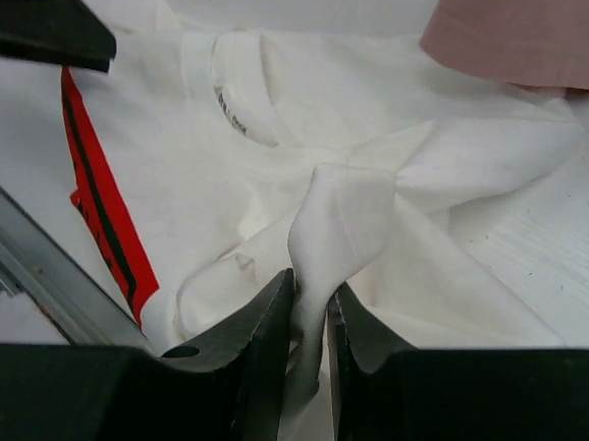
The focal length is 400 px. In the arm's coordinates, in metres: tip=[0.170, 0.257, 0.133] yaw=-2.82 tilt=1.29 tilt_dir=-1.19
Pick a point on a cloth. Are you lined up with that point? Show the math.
Cloth: pixel (531, 37)
Spot straight below the gripper: (309, 281)
Gap right in the picture ~ 0.114 m
Gap up in the picture ~ 0.147 m
Picture right, in the arm's axes = (cos(yaw), sin(yaw)) = (cos(-2.82), sin(-2.82)) = (-0.949, -0.316)
Picture up, in the arm's axes = (-sin(yaw), cos(yaw)) = (0.316, -0.949)
Move = gap right * picture right + gap up * picture up = 0.114 * (-0.949, -0.316) + 0.147 * (0.316, -0.949) = (-0.062, -0.176) m
New position = tip + move = (0.170, 0.257) + (-0.062, -0.176) = (0.108, 0.081) m
Length of the move = sqrt((-0.062)**2 + (-0.176)**2) = 0.187 m
Lined up (within 0.02 m)? 0.187 >= 0.02, so no
